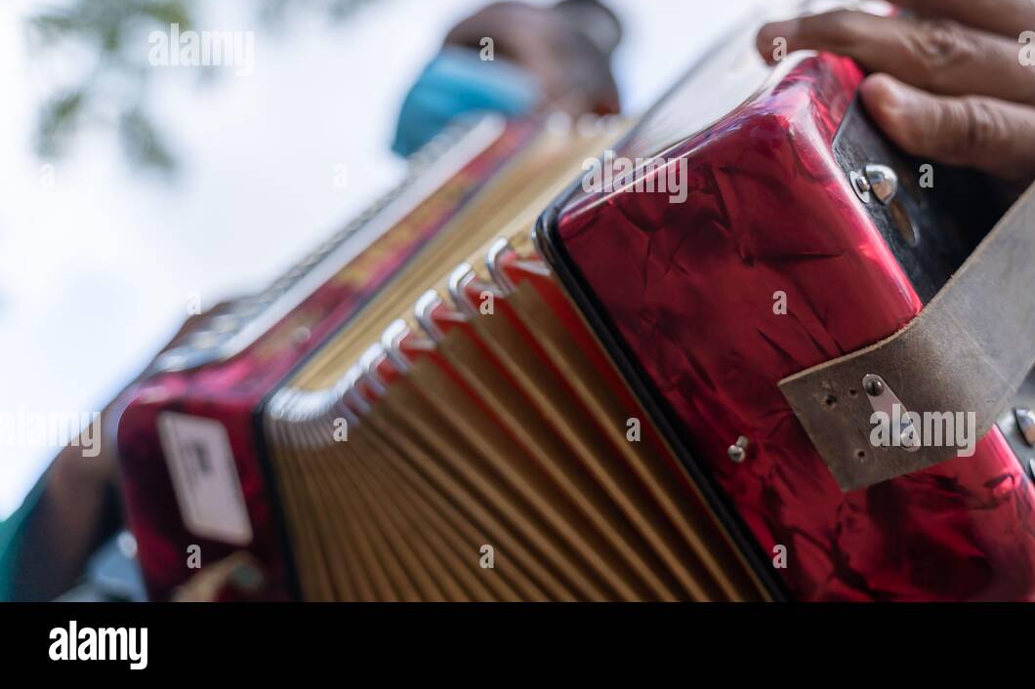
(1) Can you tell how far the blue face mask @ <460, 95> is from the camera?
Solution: about 128.0 cm
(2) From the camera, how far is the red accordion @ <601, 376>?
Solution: about 59.5 cm
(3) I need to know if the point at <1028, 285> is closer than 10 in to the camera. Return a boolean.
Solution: false
